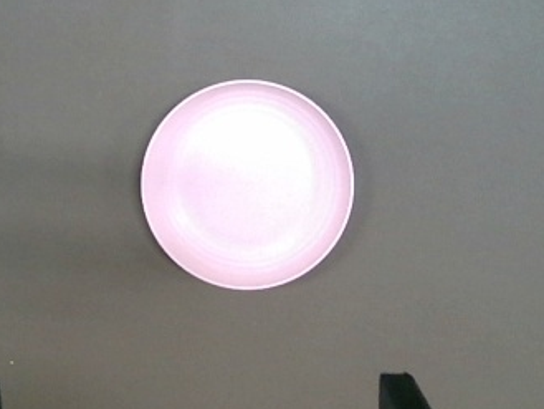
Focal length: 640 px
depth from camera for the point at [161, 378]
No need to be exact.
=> 65 centimetres.
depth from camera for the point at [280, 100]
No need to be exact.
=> 58 centimetres.
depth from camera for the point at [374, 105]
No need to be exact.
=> 60 centimetres.
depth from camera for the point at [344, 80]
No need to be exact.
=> 60 centimetres.
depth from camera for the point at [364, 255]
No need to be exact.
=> 63 centimetres.
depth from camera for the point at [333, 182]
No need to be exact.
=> 60 centimetres.
